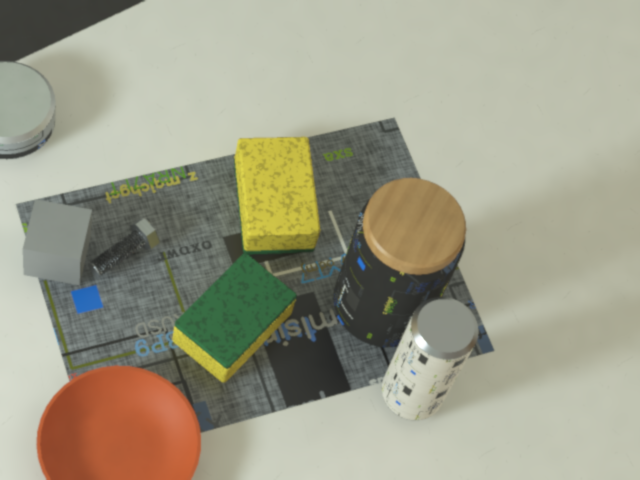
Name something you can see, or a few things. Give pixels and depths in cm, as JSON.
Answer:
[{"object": "block", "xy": [57, 242], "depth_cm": 130.3}, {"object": "jar", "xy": [398, 259], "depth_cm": 122.4}]

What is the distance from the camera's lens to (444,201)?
1255mm

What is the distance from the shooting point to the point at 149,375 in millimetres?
1285

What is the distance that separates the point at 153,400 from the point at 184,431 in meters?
0.037

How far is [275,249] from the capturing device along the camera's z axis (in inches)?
54.09

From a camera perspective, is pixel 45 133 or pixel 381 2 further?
pixel 381 2

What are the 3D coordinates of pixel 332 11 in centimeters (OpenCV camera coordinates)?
(1.2, -21.8, 151.4)

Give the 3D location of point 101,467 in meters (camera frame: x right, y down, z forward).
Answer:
(-0.174, 0.181, 1.263)

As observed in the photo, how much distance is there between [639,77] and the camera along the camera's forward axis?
153.0cm

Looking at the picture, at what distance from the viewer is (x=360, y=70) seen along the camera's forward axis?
1.486 meters

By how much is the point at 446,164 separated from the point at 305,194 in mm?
154

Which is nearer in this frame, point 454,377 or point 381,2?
point 454,377

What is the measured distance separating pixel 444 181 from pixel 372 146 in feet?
0.239

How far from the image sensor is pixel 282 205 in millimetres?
1362

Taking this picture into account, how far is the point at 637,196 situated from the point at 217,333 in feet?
1.403

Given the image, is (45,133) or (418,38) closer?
(45,133)

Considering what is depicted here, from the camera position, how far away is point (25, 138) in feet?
4.471

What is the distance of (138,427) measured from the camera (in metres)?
1.284
